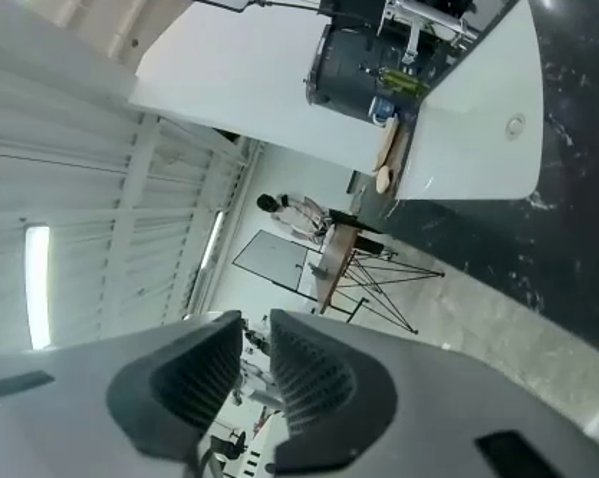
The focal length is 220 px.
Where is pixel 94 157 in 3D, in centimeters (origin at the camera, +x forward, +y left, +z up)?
(129.1, 181.0, 68.6)

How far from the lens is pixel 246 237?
5057mm

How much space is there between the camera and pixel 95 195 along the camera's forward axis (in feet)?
4.86

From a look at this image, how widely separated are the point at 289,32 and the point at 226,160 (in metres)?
2.74

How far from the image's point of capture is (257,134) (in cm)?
126.5

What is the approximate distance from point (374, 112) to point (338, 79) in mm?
787

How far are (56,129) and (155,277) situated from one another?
2.86 m

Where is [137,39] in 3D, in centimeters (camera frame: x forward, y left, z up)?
(289.3, 372.1, 478.6)

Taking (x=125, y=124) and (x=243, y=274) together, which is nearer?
(x=125, y=124)

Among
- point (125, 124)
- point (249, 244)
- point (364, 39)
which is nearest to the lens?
point (364, 39)

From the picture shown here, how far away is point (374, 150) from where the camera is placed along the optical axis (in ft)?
3.89

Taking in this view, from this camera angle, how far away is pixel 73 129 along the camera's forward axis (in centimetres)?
98.6

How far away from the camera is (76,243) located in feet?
4.73

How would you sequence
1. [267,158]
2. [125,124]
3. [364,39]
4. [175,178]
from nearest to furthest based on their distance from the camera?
[364,39]
[125,124]
[175,178]
[267,158]

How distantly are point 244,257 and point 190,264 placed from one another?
1873 mm

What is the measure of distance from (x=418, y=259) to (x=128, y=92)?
292.1 centimetres

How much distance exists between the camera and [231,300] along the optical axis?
5069 millimetres

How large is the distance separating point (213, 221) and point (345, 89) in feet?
12.16

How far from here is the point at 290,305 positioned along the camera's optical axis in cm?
501.8

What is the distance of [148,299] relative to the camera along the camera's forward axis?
3202 millimetres

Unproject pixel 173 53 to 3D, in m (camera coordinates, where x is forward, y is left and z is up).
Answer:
(1.720, 1.438, 2.222)

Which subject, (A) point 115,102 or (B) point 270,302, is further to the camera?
(B) point 270,302

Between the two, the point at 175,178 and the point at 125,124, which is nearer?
the point at 125,124
